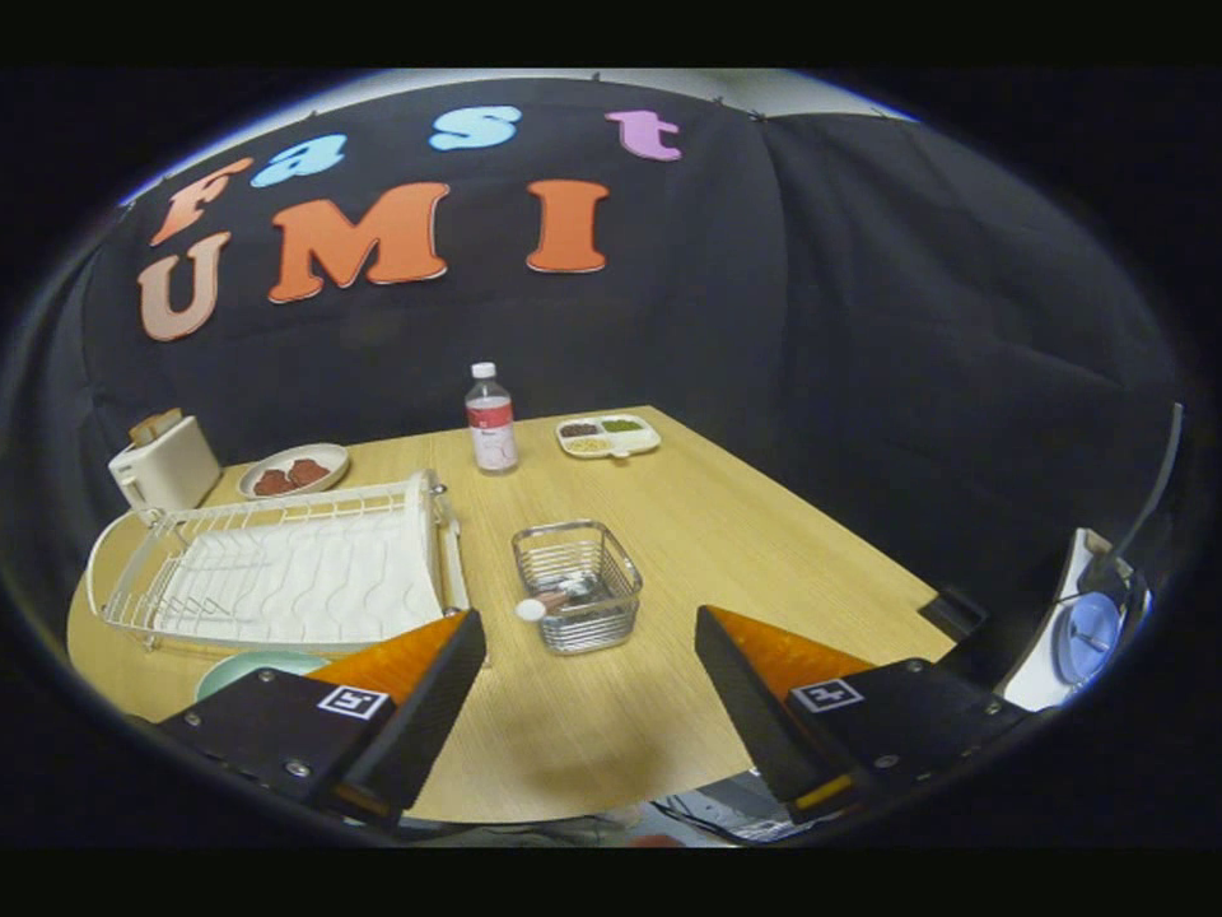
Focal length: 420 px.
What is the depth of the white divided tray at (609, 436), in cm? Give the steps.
Actual size ~ 15.6 cm
Edge pixels: (558, 439), (658, 434)
Size in the image = sqrt((658 - 558)**2 + (439 - 434)**2) = 100 px
Distance from the camera = focal length * actual size / size in the image = 420 * 15.6 / 100 = 65.5 cm
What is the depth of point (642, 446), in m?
0.595
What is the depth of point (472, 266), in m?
0.630
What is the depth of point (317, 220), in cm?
48.8
